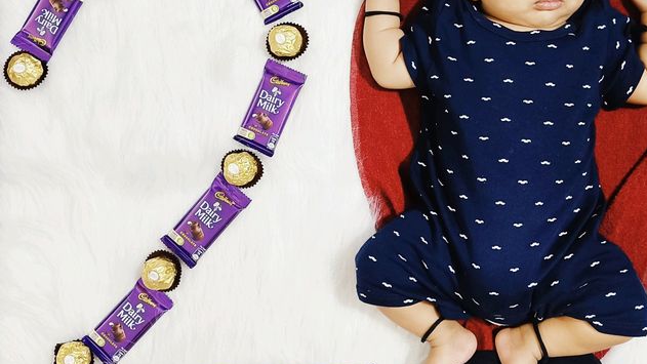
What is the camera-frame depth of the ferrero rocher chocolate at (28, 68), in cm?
113.6
